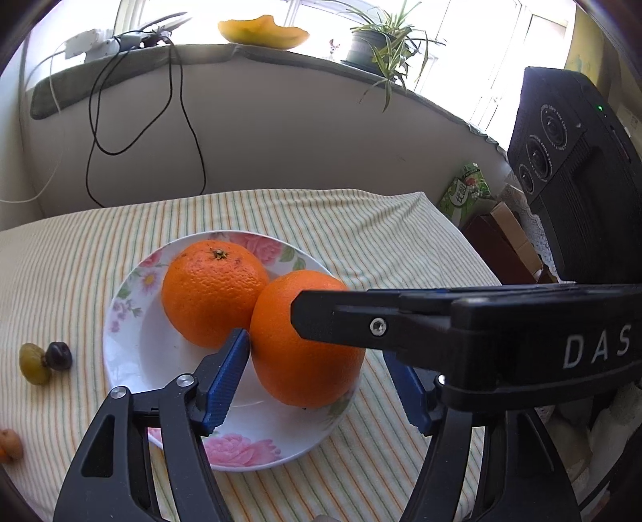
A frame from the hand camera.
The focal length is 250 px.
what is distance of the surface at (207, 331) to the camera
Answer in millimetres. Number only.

131

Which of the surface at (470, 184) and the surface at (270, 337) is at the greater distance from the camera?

surface at (470, 184)

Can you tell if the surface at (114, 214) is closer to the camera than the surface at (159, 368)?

no

